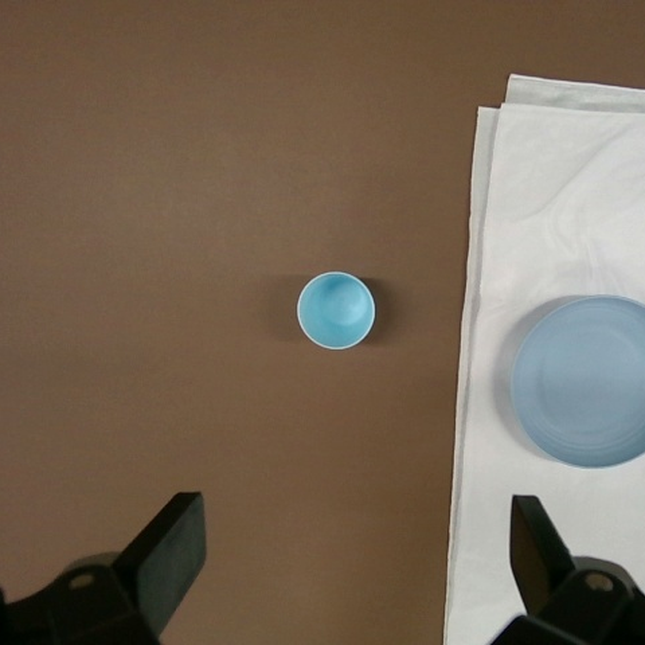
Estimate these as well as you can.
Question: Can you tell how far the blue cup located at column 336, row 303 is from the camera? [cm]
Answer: 58.4

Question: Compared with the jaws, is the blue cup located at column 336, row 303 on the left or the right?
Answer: left

